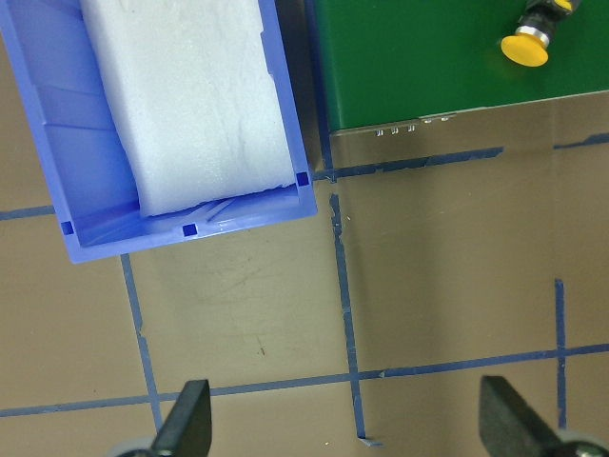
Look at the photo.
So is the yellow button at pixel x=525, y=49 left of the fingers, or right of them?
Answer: Right.
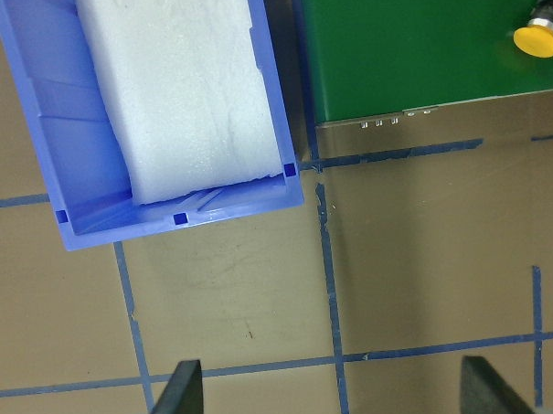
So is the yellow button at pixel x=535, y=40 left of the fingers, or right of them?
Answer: Right.
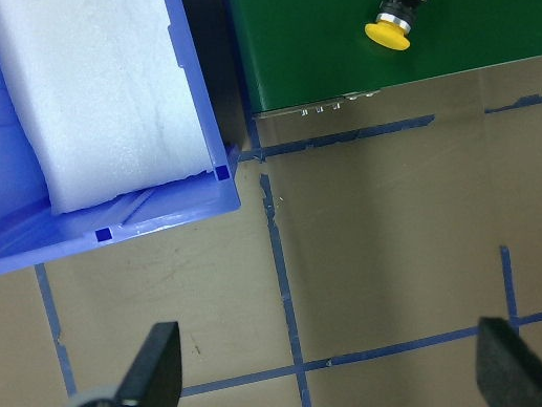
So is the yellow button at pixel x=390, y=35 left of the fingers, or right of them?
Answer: Right.
